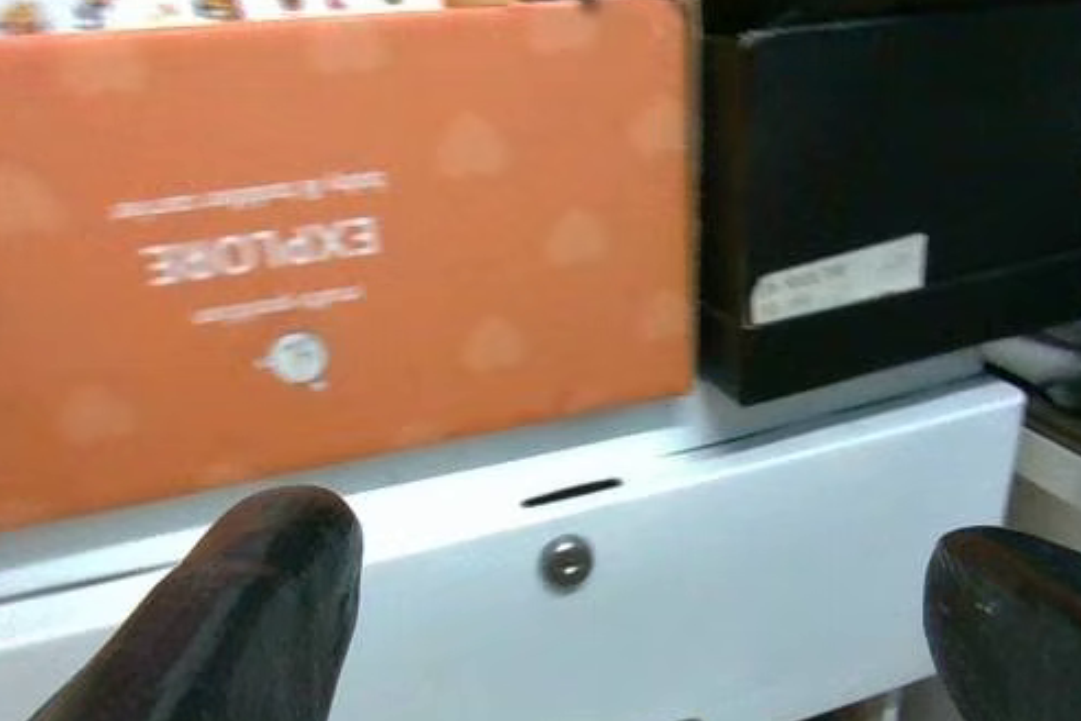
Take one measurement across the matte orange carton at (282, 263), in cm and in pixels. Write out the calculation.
Physical span ≈ 13.1 cm
Opposite edges: (265, 22), (298, 469)
Span in pixels = √((298 − 265)² + (469 − 22)²) = 448 px
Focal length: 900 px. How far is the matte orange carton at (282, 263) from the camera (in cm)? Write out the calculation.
Distance = focal length × physical span / span in pixels = 900 × 13.1 / 448 = 26.3 cm
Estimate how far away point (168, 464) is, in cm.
28.2
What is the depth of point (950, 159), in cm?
29.7
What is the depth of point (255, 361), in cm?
27.1
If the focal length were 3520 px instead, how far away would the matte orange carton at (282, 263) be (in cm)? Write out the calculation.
Distance = focal length × physical span / span in pixels = 3520 × 13.1 / 448 = 102.9 cm
